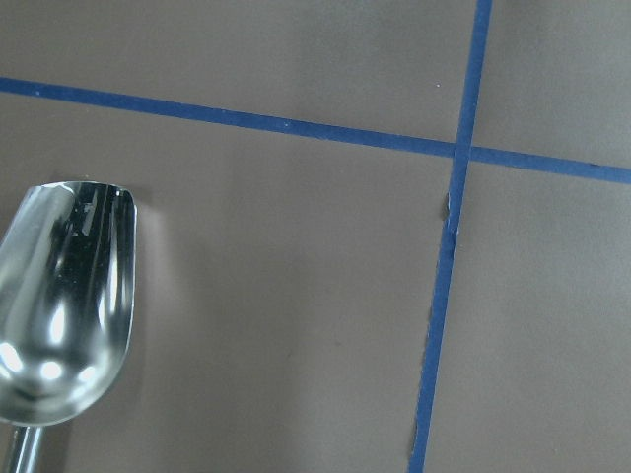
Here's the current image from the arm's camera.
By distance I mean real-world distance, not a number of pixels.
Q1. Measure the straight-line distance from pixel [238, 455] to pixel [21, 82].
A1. 294 mm

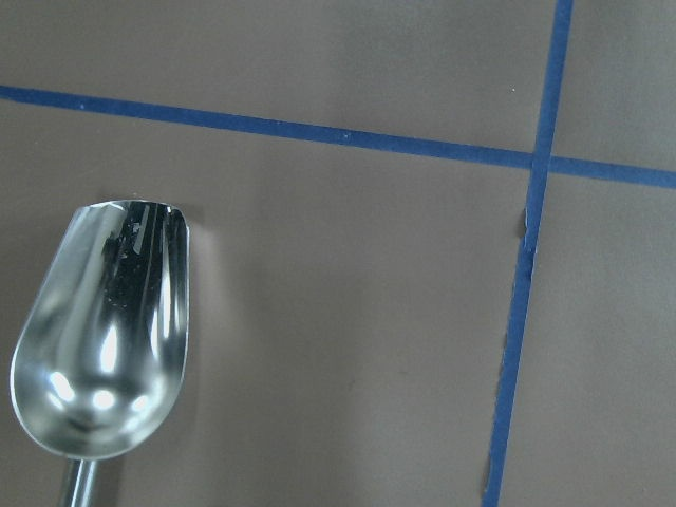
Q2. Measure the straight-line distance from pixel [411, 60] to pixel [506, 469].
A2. 259 mm

